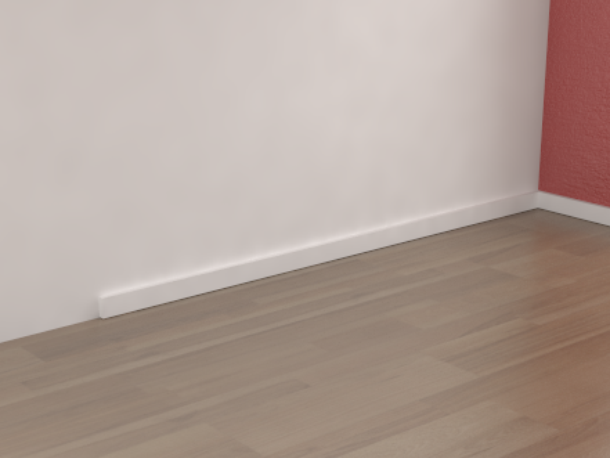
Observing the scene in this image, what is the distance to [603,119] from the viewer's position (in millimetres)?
4336

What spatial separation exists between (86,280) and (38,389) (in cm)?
50

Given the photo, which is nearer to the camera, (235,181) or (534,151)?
(235,181)

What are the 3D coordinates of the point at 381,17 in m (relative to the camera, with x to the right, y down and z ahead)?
(0.24, -0.67, 3.89)

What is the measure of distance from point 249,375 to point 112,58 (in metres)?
0.93

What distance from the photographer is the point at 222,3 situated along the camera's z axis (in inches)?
137

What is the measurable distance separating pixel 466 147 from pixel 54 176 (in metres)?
1.63

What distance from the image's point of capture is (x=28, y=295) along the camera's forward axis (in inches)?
128

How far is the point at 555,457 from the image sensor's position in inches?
104

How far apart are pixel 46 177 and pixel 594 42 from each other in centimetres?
206

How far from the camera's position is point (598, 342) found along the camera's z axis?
10.8 ft

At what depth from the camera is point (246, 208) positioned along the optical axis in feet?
12.1

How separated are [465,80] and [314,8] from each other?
74 centimetres

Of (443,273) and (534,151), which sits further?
(534,151)

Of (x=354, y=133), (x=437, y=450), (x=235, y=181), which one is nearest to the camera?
(x=437, y=450)

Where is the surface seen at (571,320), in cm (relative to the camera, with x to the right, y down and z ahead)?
(74, 25, 346)

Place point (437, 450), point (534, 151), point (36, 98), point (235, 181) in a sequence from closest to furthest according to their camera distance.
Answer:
point (437, 450) → point (36, 98) → point (235, 181) → point (534, 151)

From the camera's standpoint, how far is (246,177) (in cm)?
367

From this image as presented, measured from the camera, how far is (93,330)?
3.33 meters

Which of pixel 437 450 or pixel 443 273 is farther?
pixel 443 273

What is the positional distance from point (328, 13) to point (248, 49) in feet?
1.06

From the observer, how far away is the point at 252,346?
3.23 metres

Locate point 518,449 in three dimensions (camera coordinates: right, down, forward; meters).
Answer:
(0.46, 0.47, 2.69)
